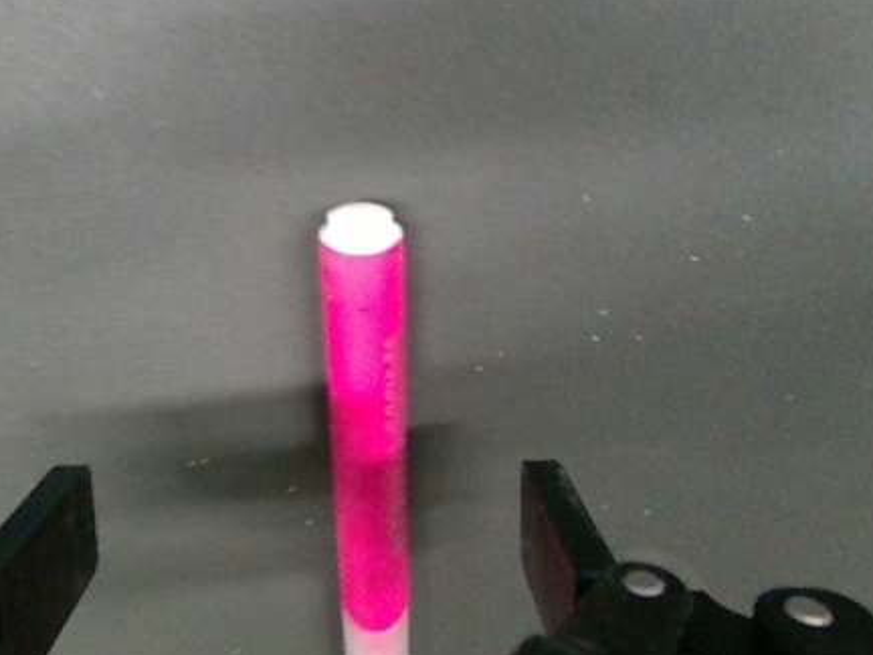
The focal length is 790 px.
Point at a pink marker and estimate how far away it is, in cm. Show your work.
Position in the image: (360, 239)
Edges: (332, 451), (405, 450)
Span in pixels = sqrt((405 - 332)^2 + (451 - 450)^2) = 73 px
True span: about 1.5 cm
Depth = focal length * true span / span in pixels = 790 * 1.5 / 73 = 16.2 cm
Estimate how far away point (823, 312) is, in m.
0.168
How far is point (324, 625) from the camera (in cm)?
19.2
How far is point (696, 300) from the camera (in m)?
0.166
